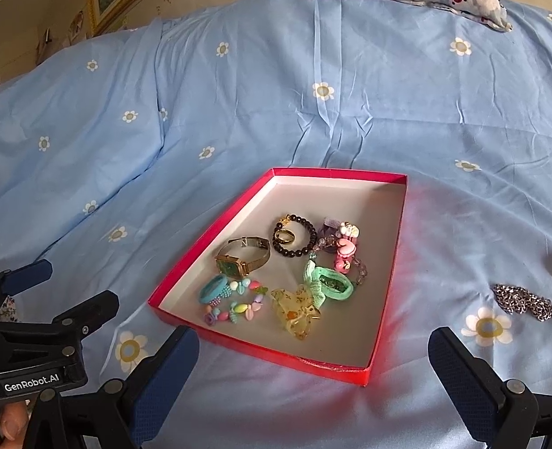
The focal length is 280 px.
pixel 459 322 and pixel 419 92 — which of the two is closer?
pixel 459 322

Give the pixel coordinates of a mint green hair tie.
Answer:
(329, 283)

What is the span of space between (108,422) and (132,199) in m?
0.641

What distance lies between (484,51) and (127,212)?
0.837 metres

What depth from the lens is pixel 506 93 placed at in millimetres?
350

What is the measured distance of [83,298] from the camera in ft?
1.151

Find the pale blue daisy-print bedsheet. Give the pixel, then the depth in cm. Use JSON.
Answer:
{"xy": [396, 119], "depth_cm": 48.0}

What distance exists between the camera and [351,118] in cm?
51.6

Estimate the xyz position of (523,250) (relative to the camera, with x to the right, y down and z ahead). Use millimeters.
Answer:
(261, 22, 204)

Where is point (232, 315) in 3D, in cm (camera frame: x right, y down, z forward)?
(-4.0, 8.0, 23.5)

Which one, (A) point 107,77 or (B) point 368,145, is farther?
(A) point 107,77

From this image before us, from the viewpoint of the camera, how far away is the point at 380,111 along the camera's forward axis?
1.622 ft

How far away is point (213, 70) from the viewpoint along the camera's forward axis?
66.3 centimetres

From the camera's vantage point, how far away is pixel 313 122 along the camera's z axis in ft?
1.821

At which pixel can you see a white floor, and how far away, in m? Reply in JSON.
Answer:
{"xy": [355, 325], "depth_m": 0.203}

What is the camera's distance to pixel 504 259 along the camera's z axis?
209mm

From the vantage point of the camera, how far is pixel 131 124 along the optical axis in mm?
756

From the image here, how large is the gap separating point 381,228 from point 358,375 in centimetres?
18.6

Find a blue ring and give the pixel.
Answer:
(207,293)

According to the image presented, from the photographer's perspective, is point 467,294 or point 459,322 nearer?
point 459,322

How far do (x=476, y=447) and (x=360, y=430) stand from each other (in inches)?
2.96

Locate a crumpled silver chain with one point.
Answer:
[523,301]

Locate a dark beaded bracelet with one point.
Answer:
(293,236)
